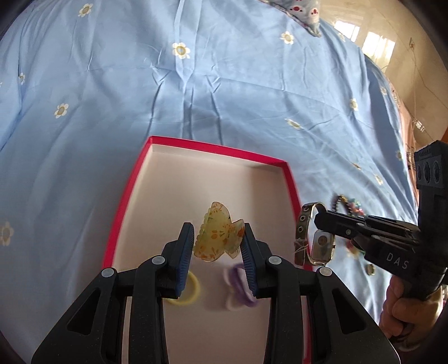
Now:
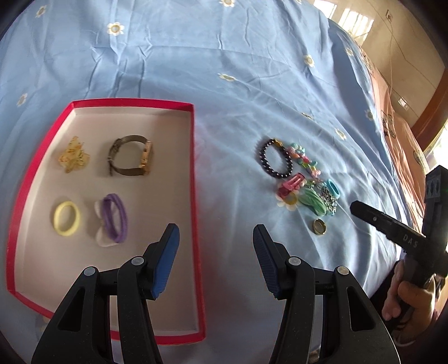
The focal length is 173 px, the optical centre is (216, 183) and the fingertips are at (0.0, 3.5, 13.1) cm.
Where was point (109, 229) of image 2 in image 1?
[242, 296]
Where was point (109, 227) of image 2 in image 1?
[242, 294]
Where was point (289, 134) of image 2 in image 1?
[349, 189]
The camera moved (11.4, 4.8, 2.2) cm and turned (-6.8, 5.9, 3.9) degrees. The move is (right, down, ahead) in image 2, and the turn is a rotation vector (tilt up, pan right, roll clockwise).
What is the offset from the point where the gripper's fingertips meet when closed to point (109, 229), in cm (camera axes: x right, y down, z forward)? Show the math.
Same point in image 1: (242, 296)
Lens distortion: too large to triangulate
Estimated depth ~ 13.5 cm
Right of the camera ~ -9.9 cm
Down from the camera ~ 4.2 cm
From the fingertips = (right, down, depth) - fingertips = (-9.9, 4.2, 13.5) - (0.0, 3.5, 13.1) = (-9.9, 0.7, 0.4) cm
Between the fingers? no
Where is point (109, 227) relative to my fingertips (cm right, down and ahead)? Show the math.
Same point in image 1: (242, 294)
Lens distortion: too large to triangulate
Estimated depth ~ 13.5 cm
Right of the camera ~ -9.9 cm
Down from the camera ~ 4.1 cm
From the fingertips = (right, down, depth) - fingertips = (-9.9, 4.1, 13.5) - (0.0, 3.5, 13.1) = (-9.9, 0.6, 0.4) cm
Between the fingers? no
